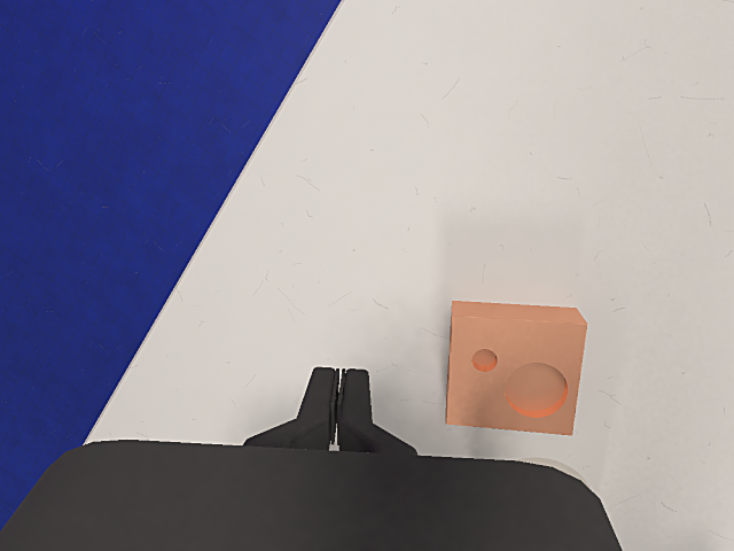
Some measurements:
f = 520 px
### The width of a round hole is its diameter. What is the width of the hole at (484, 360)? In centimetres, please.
1.3

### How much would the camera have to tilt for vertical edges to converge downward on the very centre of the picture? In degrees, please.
18

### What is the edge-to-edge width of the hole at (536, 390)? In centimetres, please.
3.2

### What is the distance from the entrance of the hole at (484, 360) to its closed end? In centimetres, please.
0.8

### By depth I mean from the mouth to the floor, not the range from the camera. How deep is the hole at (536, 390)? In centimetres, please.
0.7

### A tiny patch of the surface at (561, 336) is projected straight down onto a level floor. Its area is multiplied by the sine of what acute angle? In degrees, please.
90

